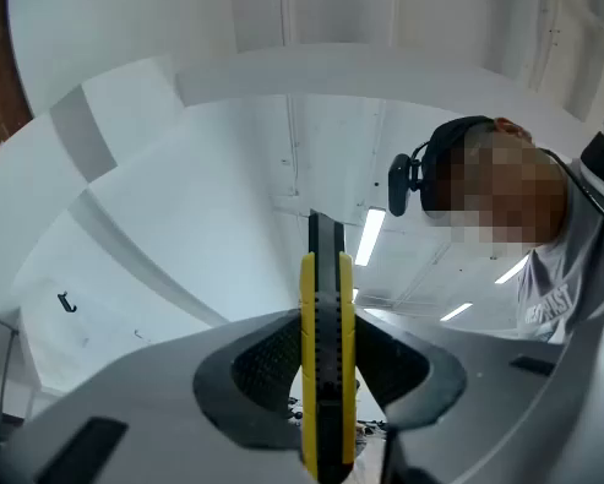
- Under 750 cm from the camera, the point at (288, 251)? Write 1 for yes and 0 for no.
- 1
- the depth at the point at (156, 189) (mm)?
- Approximately 1001 mm
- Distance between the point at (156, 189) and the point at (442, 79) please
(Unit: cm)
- Approximately 162.6 cm
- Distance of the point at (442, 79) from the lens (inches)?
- Approximately 17.4 in
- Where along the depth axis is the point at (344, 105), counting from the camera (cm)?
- Approximately 153.1 cm
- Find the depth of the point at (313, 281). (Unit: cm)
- Approximately 9.7 cm
